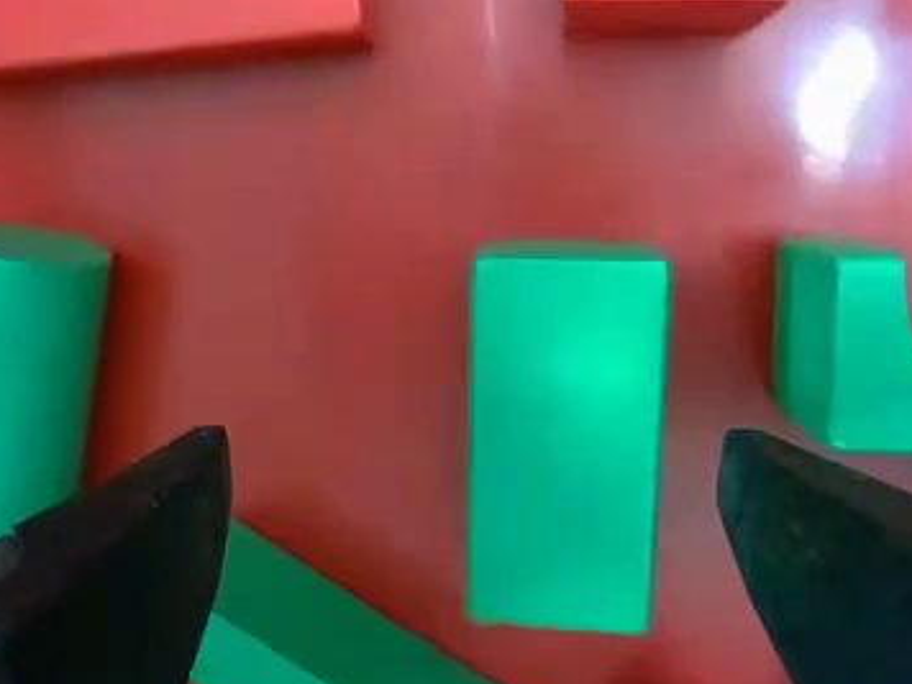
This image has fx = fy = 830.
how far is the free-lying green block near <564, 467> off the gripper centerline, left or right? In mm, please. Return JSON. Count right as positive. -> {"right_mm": 15}
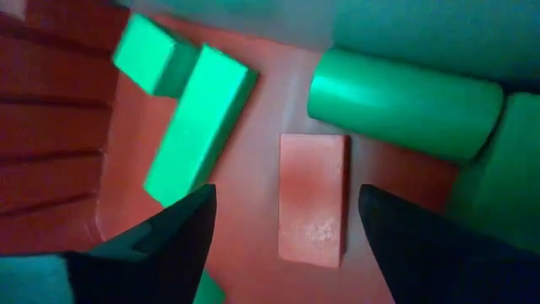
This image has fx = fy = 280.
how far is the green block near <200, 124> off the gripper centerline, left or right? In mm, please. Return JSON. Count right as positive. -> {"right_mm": -46}
